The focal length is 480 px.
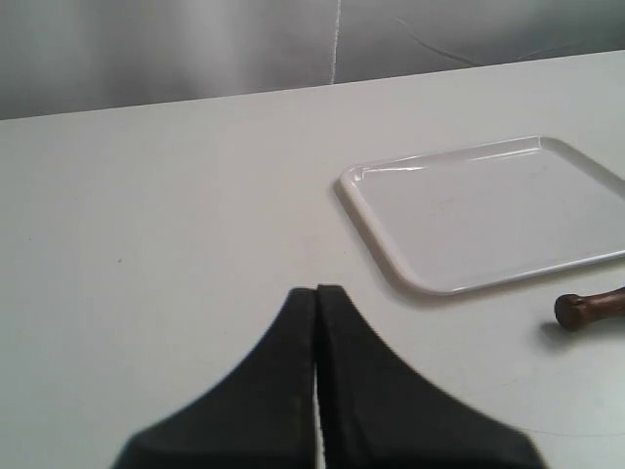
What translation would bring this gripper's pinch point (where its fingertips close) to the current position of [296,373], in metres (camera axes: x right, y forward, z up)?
(-0.004, -0.043, 0.006)

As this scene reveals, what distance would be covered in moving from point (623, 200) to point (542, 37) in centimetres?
41.2

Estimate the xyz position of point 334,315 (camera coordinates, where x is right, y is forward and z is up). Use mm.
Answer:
(5, 100, -21)

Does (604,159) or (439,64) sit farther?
(439,64)

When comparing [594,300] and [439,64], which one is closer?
[594,300]

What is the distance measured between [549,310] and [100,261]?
14.32 inches

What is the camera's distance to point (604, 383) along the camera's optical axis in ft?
1.001

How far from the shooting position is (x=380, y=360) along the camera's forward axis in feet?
0.267

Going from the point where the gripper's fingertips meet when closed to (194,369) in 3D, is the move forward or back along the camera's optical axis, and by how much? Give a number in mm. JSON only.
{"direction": "forward", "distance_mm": 214}

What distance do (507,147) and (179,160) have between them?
0.350 meters

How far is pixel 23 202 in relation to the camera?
497mm

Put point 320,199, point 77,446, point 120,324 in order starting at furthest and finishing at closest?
point 320,199
point 120,324
point 77,446

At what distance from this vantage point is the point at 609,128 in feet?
1.767

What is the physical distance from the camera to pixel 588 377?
308mm

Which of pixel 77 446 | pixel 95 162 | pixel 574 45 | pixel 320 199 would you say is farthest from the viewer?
pixel 574 45

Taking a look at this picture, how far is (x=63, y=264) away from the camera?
42.6 centimetres

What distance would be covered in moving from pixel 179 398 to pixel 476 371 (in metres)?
0.195

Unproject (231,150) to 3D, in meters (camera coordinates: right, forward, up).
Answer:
(-0.089, 0.541, 0.070)

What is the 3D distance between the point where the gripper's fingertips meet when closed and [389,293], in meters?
0.250

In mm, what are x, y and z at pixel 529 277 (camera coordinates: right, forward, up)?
(166, 367, -49)

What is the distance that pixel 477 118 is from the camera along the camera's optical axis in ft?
1.837

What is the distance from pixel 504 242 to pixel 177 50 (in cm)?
47.0

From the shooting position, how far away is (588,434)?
0.282m

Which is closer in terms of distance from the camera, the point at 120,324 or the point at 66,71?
the point at 120,324

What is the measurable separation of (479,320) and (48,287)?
347mm

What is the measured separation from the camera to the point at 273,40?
2.108ft

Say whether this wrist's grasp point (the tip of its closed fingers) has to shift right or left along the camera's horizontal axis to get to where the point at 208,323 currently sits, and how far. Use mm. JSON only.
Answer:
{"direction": "left", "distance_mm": 78}
